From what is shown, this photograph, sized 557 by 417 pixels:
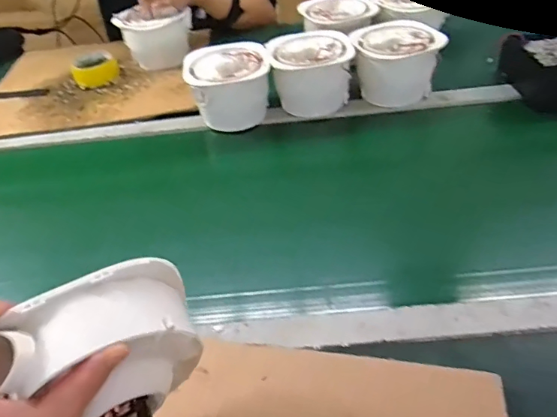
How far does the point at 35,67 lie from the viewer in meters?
1.06

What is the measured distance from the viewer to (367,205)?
26.78 inches

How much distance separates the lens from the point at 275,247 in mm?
674

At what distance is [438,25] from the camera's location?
2.861 ft

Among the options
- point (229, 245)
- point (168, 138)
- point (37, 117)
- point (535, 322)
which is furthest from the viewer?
point (37, 117)

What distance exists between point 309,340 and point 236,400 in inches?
3.84

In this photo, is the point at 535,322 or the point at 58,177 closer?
the point at 535,322

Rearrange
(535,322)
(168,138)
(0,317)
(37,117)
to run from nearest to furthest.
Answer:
(0,317)
(535,322)
(168,138)
(37,117)

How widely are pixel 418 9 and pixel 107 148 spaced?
0.62 metres

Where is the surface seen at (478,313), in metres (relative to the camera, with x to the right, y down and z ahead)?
(0.210, 0.110, 0.476)

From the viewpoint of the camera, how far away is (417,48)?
0.72 metres

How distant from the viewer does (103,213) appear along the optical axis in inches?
26.81

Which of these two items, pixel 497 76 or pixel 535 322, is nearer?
pixel 535 322

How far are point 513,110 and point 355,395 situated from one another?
0.59 metres

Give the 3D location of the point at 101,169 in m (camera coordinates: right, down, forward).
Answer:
(-0.273, -0.060, 0.703)

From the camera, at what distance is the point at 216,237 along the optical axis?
0.68 meters

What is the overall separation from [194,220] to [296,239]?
0.16 metres

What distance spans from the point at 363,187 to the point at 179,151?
303 mm

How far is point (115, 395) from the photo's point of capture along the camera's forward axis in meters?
0.28

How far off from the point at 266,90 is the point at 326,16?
22.4 cm

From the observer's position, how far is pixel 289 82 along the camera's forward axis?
73.7 centimetres

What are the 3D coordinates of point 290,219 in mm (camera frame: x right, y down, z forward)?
(18, 17, 689)
